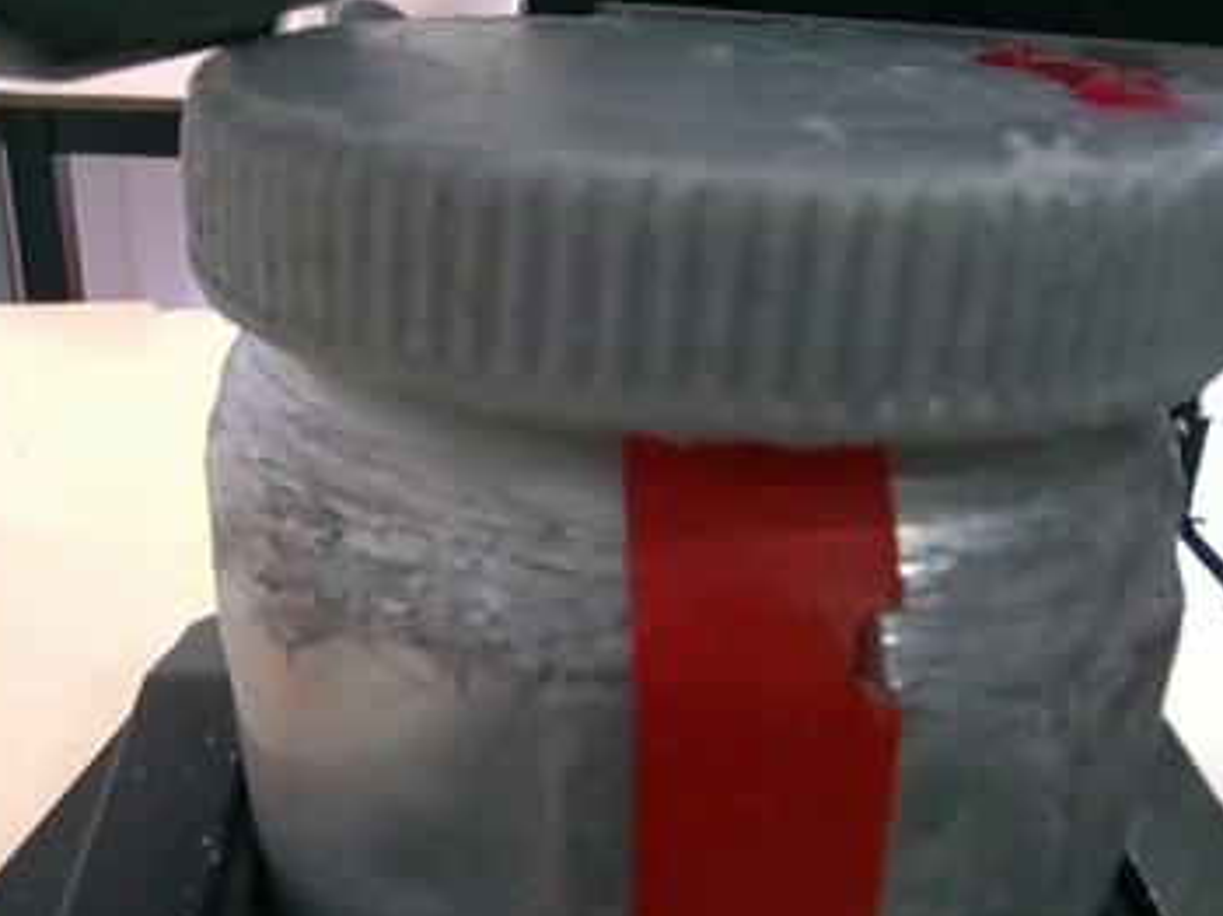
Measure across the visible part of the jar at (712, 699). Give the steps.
True size ≈ 4.2 cm
Edge pixels: (235, 699), (1161, 699)
Size in the image = 1161 - 235 = 926 px
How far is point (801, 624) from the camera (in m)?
0.053
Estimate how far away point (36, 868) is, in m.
0.065
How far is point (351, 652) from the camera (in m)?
0.057
